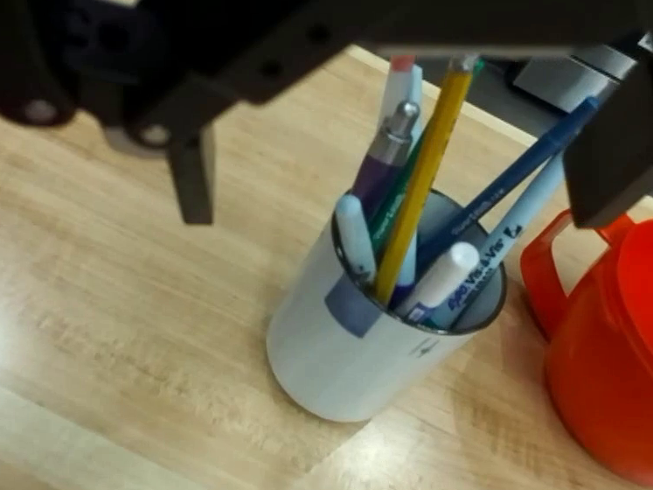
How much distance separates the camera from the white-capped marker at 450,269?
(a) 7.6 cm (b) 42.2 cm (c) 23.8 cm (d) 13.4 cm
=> c
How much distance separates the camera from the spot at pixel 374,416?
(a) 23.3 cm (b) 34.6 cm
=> b
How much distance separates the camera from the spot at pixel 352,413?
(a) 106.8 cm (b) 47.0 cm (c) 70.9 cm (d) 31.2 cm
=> d
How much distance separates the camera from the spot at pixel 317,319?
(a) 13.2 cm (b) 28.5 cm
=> b
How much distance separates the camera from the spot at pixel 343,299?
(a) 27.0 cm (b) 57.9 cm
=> a
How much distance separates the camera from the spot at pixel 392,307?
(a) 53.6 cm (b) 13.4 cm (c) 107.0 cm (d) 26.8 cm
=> d
